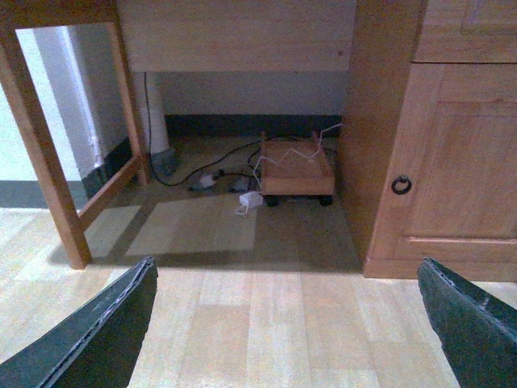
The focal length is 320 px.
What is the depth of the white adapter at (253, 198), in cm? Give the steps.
Real span ≈ 7.4 cm
Edge pixels: (241, 203), (261, 196)
Span in pixels = sqrt((261 - 241)^2 + (203 - 196)^2) = 21 px
Depth = focal length * real span / span in pixels = 320 * 7.4 / 21 = 112.8 cm
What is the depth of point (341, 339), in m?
0.685
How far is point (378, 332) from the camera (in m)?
0.700
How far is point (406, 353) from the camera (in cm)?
65.7
